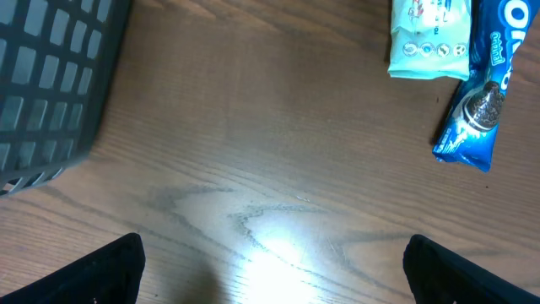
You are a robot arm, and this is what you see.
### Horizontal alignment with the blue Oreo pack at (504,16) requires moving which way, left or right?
Right.

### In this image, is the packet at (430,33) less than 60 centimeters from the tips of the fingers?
Yep.

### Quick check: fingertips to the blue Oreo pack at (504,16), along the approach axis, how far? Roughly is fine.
8 inches.

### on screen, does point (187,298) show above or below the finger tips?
Below.

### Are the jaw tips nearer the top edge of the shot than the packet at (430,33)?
Nope.

